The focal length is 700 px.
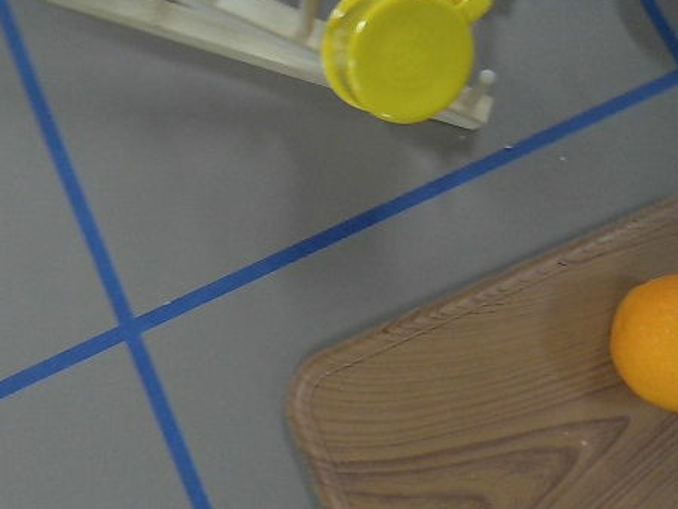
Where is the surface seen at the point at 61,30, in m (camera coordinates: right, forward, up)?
(-0.184, 0.452, 0.148)

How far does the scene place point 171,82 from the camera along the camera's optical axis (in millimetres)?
451

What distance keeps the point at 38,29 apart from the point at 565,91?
0.352m

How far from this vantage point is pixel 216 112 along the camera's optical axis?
45.0cm

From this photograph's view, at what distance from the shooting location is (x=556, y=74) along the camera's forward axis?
0.471 metres

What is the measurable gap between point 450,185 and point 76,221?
238 millimetres

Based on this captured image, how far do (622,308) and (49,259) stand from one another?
1.121 ft

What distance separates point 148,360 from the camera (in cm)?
42.1

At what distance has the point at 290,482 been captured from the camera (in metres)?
0.415

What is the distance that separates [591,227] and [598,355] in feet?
0.270

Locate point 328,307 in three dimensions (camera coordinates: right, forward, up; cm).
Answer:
(-0.7, 43.4, -3.3)

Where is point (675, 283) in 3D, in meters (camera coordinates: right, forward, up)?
(0.186, 0.398, -0.016)

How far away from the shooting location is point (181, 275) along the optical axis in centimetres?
43.1

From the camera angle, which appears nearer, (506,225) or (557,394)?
(557,394)

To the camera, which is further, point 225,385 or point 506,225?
point 506,225

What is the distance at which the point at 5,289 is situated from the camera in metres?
0.421

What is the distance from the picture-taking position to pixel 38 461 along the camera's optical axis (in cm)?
40.6

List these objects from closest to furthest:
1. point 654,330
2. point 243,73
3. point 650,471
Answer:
point 654,330
point 650,471
point 243,73

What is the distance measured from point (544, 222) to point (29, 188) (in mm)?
327

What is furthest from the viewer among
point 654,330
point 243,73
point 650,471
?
point 243,73

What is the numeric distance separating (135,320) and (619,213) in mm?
313

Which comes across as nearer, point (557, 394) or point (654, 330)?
point (654, 330)

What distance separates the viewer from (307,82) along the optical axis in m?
0.458
